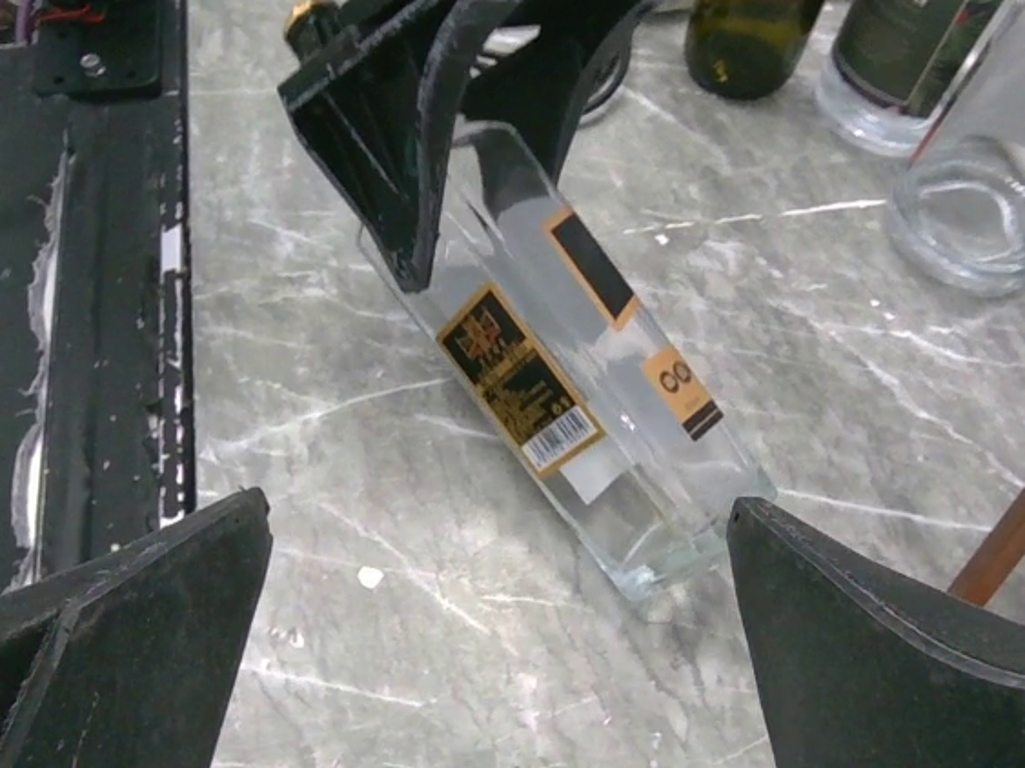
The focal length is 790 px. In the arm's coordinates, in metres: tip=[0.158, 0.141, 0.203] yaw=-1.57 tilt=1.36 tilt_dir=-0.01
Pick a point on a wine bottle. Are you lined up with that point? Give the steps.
Wine bottle: at (763, 48)
Going straight down, the gripper lands at: (476, 692)
Offset right in the image ~ 0.158 m
Offset up in the image ~ 0.361 m
Image right, in the arm's axes = (cos(yaw), sin(yaw)) = (cos(-1.57), sin(-1.57)) = (0.001, -1.000)
Image up, in the arm's axes = (-sin(yaw), cos(yaw)) = (1.000, 0.001)
Move = offset right * image right + offset up * image up = 0.158 * (0.001, -1.000) + 0.361 * (1.000, 0.001) = (0.361, -0.158) m
New position = tip + move = (0.158, 0.141) + (0.361, -0.158) = (0.519, -0.017) m
Length of the move = sqrt(0.361**2 + (-0.158)**2) = 0.394 m
Lined up (within 0.02 m)? 0.394 >= 0.02, so no
